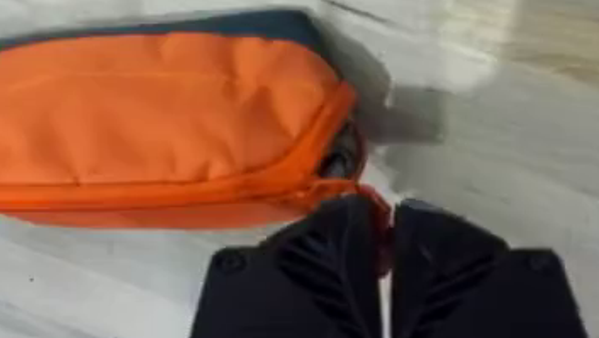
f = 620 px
| distance from the bag at pixel [123, 112] to the spot at pixel [63, 211] | 3.9 centimeters |
| distance from the spot at pixel [33, 160] to the spot at pixel [46, 337] | 20.6 centimeters |
| distance from the spot at pixel [106, 38] to the spot at pixel [126, 172] | 7.3 centimeters |
| distance from the spot at pixel [565, 221] to the spot at pixel [460, 46] | 9.1 centimeters |
| the bag at pixel [123, 112] z-depth | 22.9 centimeters |
